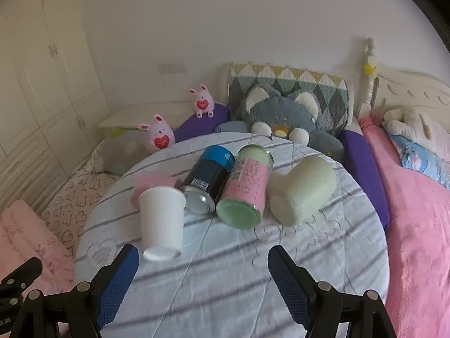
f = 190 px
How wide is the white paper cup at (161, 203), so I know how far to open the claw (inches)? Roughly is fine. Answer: Around 2 in
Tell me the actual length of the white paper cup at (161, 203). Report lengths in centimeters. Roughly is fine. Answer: Around 10 cm
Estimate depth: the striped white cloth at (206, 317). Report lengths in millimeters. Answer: Around 195 mm
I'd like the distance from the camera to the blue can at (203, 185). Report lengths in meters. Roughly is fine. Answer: Around 0.27 m
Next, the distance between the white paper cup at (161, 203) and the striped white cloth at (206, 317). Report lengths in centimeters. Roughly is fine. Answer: Around 16 cm
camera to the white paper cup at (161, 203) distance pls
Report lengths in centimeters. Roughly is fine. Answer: Around 25 cm
